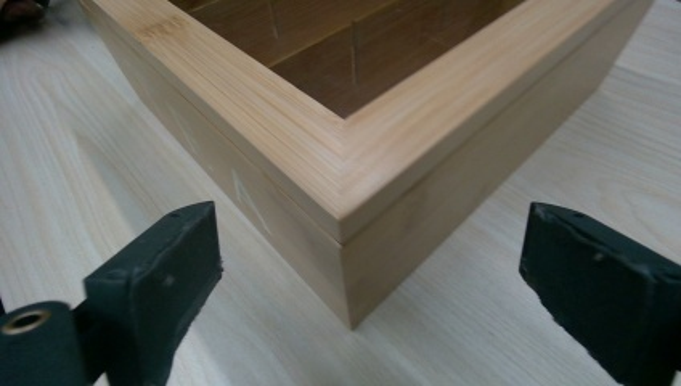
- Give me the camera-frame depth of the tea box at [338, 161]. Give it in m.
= 0.088
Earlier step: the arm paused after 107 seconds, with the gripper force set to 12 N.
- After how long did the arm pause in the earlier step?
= 107 seconds
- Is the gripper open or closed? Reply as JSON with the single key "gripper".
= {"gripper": "open"}
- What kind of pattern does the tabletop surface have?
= Pale wood grain
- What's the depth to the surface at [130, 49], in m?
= 0.156
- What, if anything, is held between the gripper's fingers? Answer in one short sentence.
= The gripper is not holding anything.
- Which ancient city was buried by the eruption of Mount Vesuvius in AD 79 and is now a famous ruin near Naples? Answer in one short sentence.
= The city was Pompeii.
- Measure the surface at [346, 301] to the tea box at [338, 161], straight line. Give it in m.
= 0.057
